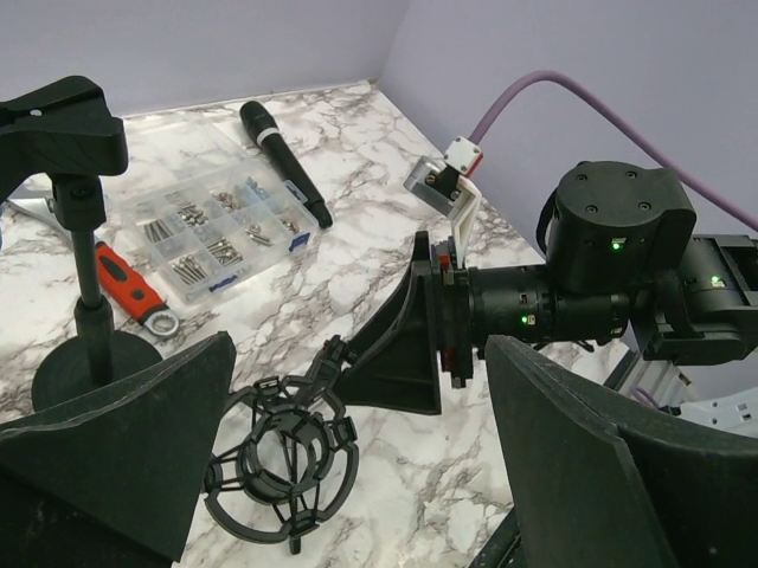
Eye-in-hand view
Left or right: which way must the jaws travel to line up with the round-base stand at x=62, y=379?
a. right
b. left
b

How much does the wrist need to advance for the fingertips to be even with the round-base stand at x=62, y=379?
a. 74 mm
b. 120 mm
b

